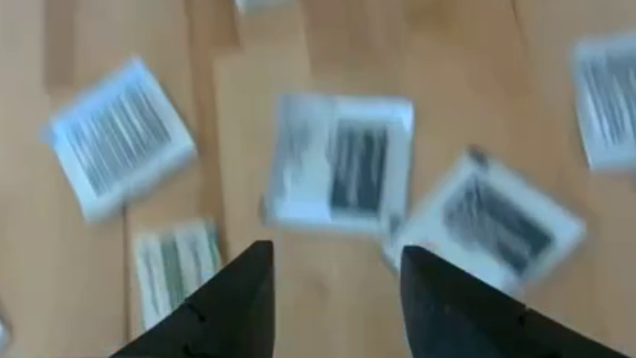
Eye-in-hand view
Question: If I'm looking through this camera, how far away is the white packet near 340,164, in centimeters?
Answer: About 20.0 cm.

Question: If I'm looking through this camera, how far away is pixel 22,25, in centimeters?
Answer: About 24.3 cm.

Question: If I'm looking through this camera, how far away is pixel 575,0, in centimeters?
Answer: About 20.5 cm.

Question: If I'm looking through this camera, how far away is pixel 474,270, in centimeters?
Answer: About 18.2 cm.

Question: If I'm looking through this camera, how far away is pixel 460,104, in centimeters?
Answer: About 20.0 cm.

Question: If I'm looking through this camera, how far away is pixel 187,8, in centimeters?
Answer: About 23.1 cm.

